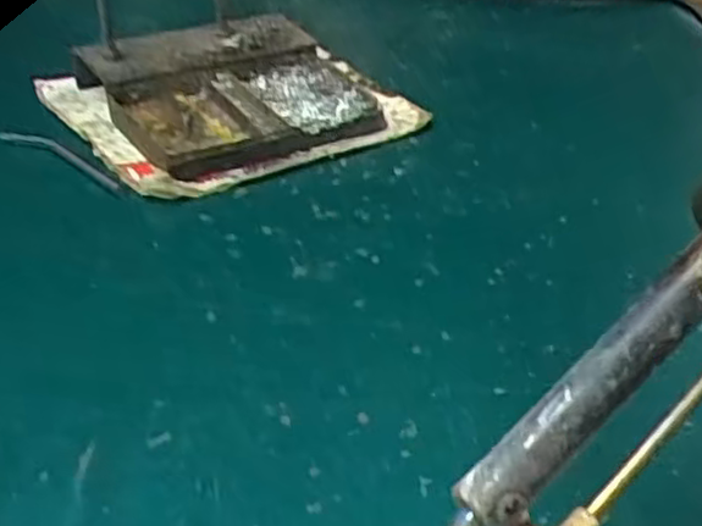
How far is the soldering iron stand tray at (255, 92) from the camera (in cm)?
41.3
